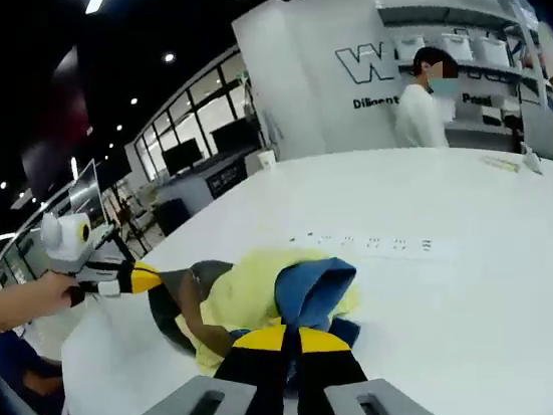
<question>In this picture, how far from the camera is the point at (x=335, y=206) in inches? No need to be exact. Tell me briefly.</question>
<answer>I'd say 19 in.</answer>
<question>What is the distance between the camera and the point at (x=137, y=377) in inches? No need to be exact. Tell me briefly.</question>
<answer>6 in.</answer>
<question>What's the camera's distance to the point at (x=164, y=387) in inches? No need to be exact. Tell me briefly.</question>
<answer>Roughly 6 in from the viewpoint.</answer>
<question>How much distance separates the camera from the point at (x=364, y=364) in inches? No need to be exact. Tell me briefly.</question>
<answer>It's about 7 in away.</answer>
